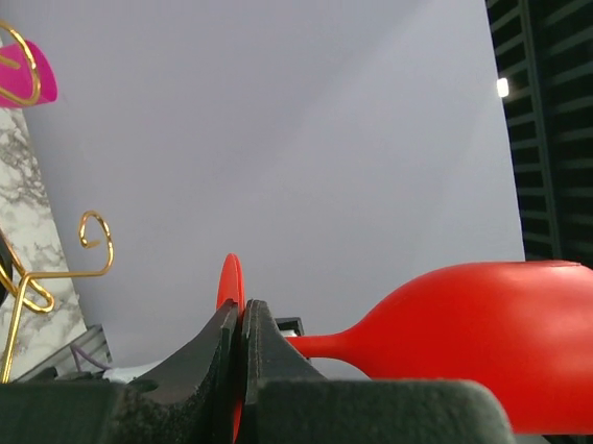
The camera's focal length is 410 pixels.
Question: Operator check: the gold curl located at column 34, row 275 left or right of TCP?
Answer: left

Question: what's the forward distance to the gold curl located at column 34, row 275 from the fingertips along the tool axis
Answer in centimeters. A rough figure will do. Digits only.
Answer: 8

